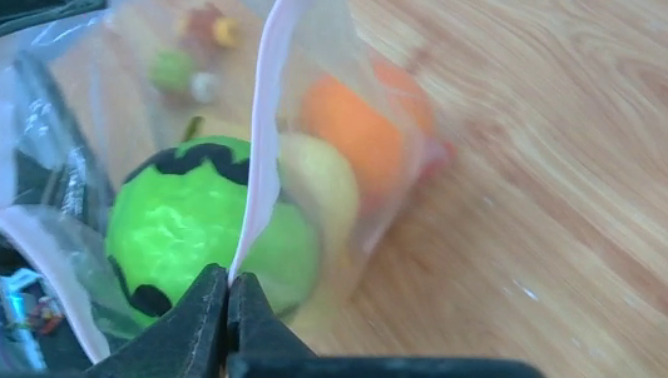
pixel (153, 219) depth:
17.0 cm
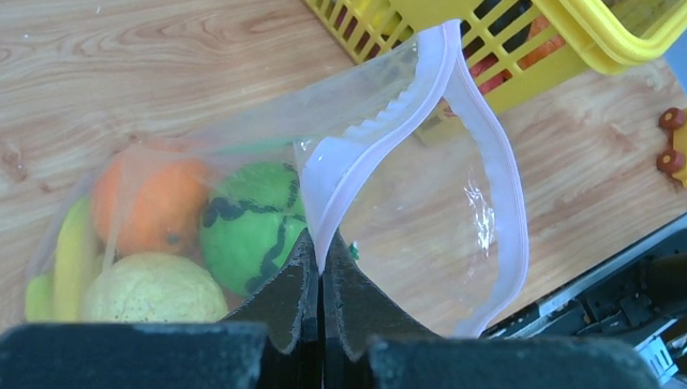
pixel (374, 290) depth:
9.7 cm
